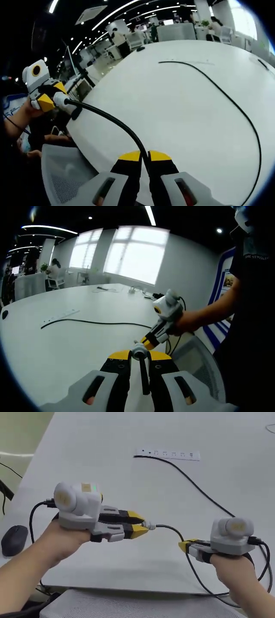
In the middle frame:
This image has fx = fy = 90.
The gland at (138, 352) vs the point at (208, 275): is the first one nearer the camera?
Yes
Give me the depth of the point at (67, 327).
Around 0.34 m
What's the distance to the point at (135, 293) from the camera position?
Around 1.52 m
At what distance from the camera does the point at (199, 341) appear?
Around 0.28 m
Distance, the point at (199, 341) to the gland at (138, 352)?
Around 0.28 m
what depth is the point at (206, 296) at
Around 1.83 m
The point at (208, 275) and the point at (206, 296): distance?
Around 0.56 m
